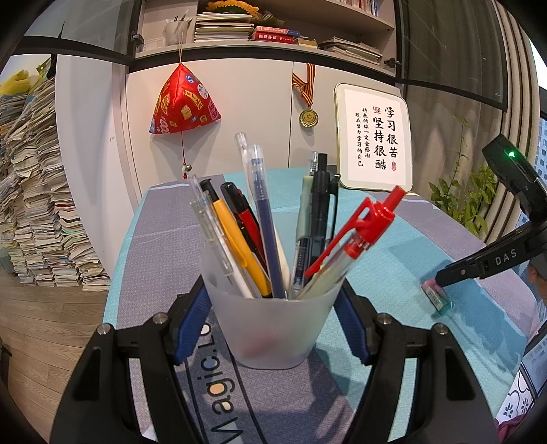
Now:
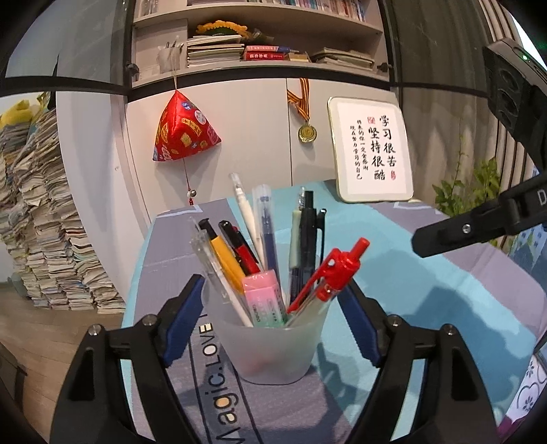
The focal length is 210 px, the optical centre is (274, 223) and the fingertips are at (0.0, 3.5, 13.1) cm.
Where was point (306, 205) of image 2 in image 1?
[319, 168]
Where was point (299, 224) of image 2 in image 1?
[310, 189]
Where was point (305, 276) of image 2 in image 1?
[315, 246]
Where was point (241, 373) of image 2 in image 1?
[238, 356]
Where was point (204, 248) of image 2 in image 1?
[205, 211]
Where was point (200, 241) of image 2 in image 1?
[201, 203]
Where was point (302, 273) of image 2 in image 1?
[312, 243]
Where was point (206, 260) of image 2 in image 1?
[208, 224]
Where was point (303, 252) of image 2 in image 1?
[314, 219]
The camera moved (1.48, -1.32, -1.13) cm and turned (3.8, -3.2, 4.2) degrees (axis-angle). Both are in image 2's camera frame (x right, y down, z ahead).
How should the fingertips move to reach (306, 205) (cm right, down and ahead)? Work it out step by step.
Same point in image 1: (319, 168)
Lens distortion: small
Without the rotation = (319, 168) rotated by (-3.8, 3.2, -4.2) degrees = (327, 178)
Shift in y = 178 − 205 = -27 px
Pixels from centre = 178 − 223 = -45 px
Depth = (focal length × move down − pixels from centre × move ahead) ÷ shift = (210 × (-1.32) − (-45) × (-1.13)) ÷ (-27) = (-277.2 − 50.85) ÷ (-27) = -328.05 ÷ (-27) = 12.2 cm
Right of the camera = (x − centre x) × depth ÷ focal length = (306 − 274) × 12.2 ÷ 210 = 1.9 cm
Down from the camera = (y − centre y) × depth ÷ focal length = (205 − 223) × 12.2 ÷ 210 = -1.0 cm
From the fingertips = (right, down, depth) − fingertips = (1.9, -1.0, 12.2) − (0.0, 3.5, 13.1) = (1.9, -4.5, -0.9) cm
Between the fingers? no
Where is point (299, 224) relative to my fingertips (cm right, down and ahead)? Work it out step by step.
Same point in image 1: (310, 189)
Lens distortion: small
Without the rotation = (310, 189) rotated by (-3.8, 3.2, -4.2) degrees = (320, 200)
Shift in y = 200 − 224 = -24 px
Pixels from centre = 200 − 223 = -23 px
Depth = (focal length × move down − pixels from centre × move ahead) ÷ shift = (210 × (-1.32) − (-23) × (-1.13)) ÷ (-24) = (-277.2 − 25.99) ÷ (-24) = -303.19 ÷ (-24) = 12.6 cm
Right of the camera = (x − centre x) × depth ÷ focal length = (299 − 274) × 12.6 ÷ 210 = 1.5 cm
Down from the camera = (y − centre y) × depth ÷ focal length = (224 − 223) × 12.6 ÷ 210 = 0.1 cm
From the fingertips = (right, down, depth) − fingertips = (1.5, 0.1, 12.6) − (0.0, 3.5, 13.1) = (1.5, -3.4, -0.5) cm
Between the fingers? no
